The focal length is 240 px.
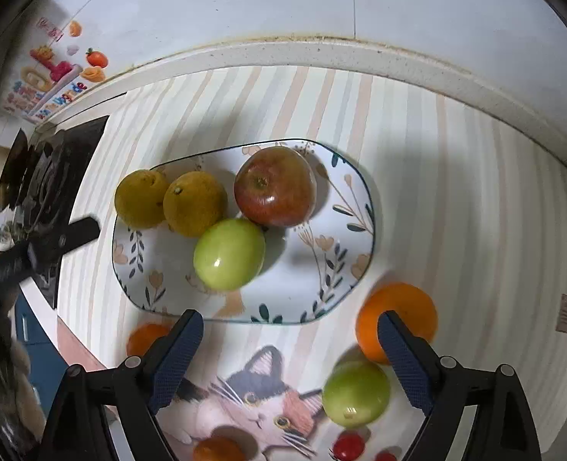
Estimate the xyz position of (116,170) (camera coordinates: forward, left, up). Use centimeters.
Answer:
(29.5, 26.1, 9.9)

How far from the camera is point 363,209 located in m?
0.181

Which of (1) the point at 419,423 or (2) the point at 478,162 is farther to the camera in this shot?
(2) the point at 478,162

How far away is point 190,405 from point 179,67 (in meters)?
0.474

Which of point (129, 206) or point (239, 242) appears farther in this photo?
point (129, 206)

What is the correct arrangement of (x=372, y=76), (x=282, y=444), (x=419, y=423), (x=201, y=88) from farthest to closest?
(x=201, y=88), (x=372, y=76), (x=282, y=444), (x=419, y=423)

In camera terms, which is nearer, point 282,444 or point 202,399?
point 282,444

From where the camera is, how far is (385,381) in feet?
0.435

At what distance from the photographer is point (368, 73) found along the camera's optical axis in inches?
9.34

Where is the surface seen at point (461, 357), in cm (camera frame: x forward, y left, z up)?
(15.5, -17.2, -11.8)

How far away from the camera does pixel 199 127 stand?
0.270 metres

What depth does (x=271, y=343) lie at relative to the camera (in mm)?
198

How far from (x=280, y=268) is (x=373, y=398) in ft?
0.430

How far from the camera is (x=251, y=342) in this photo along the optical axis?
20.2 cm

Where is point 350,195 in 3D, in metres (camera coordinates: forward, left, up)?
(0.191, -0.055, 0.029)

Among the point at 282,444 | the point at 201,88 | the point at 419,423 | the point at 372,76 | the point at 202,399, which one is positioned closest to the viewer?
the point at 419,423

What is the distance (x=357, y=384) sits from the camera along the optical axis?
132 mm

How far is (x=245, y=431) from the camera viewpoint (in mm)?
181

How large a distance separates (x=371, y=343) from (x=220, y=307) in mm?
128

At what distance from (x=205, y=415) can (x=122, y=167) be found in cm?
35.6

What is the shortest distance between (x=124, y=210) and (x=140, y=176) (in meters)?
0.036

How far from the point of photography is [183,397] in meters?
0.203

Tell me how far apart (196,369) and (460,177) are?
13.50 inches
